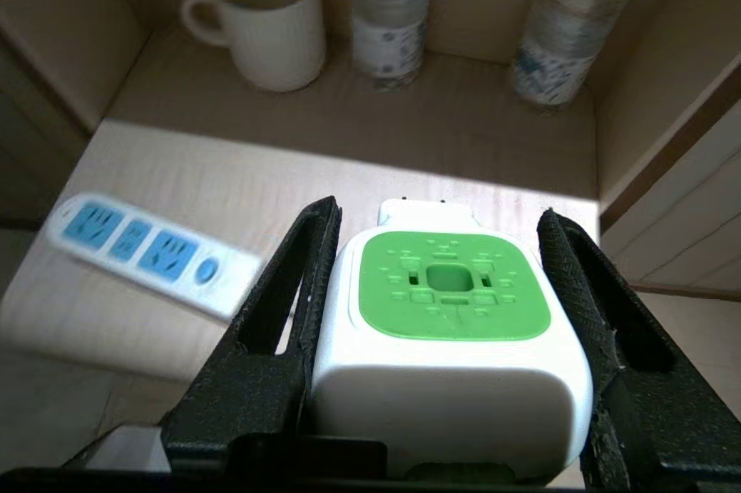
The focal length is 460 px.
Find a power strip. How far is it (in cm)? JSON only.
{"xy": [160, 255], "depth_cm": 33.3}
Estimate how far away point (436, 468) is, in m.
0.07
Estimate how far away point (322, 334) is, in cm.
7.6
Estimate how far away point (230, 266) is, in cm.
33.2
